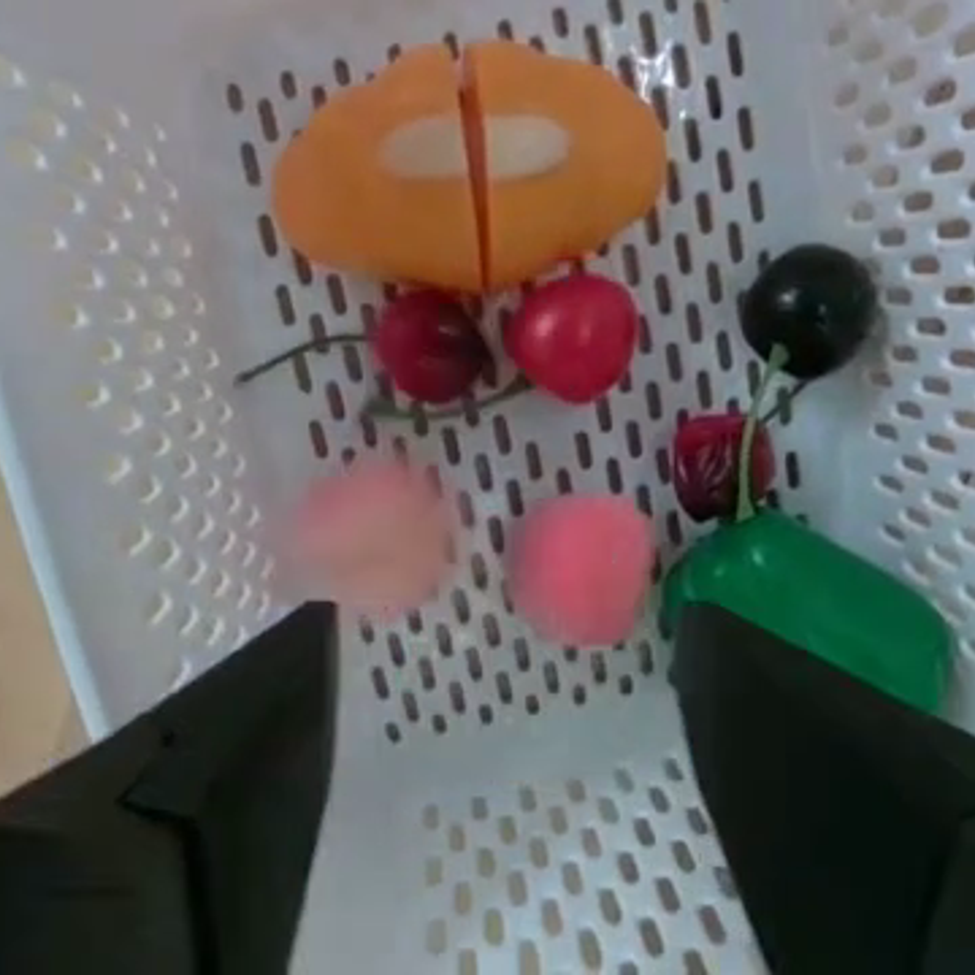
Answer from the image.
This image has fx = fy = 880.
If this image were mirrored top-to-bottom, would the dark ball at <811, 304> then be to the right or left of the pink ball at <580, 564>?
right
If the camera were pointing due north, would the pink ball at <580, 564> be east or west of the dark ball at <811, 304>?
west
